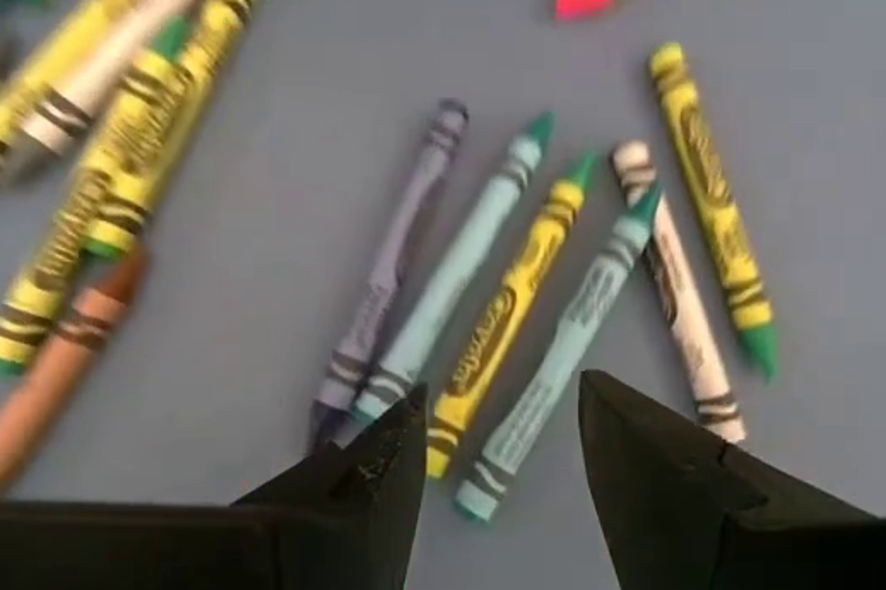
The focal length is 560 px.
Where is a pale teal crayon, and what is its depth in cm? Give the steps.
Position in the image: (481, 491)
Edge pixels: (469, 515), (658, 185)
Apparent span = √((658 - 469)² + (515 - 185)²) = 380 px
Actual span ≈ 9.2 cm
Depth = focal length · actual span / apparent span = 560 · 9.2 / 380 = 13.6 cm
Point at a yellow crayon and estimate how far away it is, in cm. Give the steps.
Position in the image: (710, 190)
Edge pixels: (663, 47), (772, 375)
Apparent span = √((772 - 663)² + (375 - 47)²) = 346 px
Actual span ≈ 9.1 cm
Depth = focal length · actual span / apparent span = 560 · 9.1 / 346 = 14.7 cm
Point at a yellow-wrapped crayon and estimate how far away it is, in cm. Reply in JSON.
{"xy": [151, 149], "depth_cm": 12.8}
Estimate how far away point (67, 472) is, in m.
0.12
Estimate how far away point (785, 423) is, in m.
0.14
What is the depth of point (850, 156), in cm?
15.8
